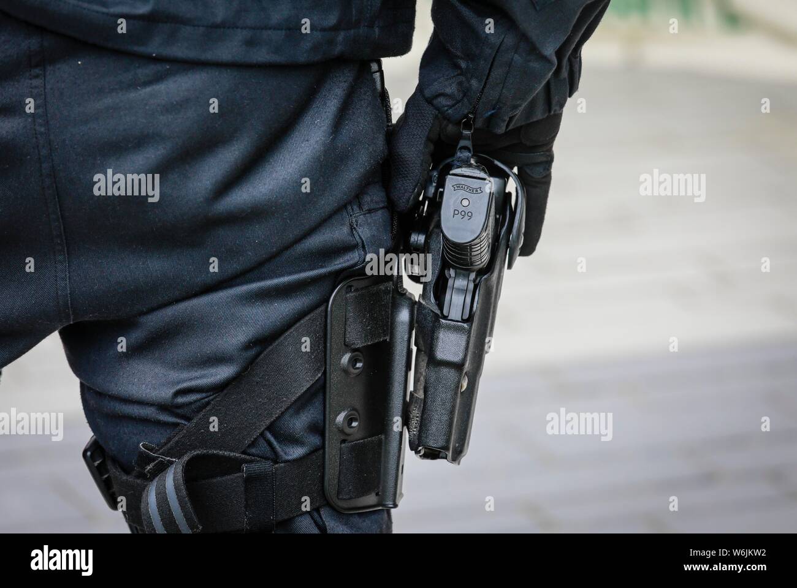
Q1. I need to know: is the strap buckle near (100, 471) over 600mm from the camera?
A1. Yep.

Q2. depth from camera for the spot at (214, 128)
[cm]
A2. 101.6cm.

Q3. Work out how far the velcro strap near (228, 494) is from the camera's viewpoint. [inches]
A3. 42.3in.

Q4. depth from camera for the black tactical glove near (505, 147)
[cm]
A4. 113.6cm.

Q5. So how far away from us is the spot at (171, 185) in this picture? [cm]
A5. 102.0cm.

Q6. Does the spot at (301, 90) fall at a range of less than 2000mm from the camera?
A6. Yep.

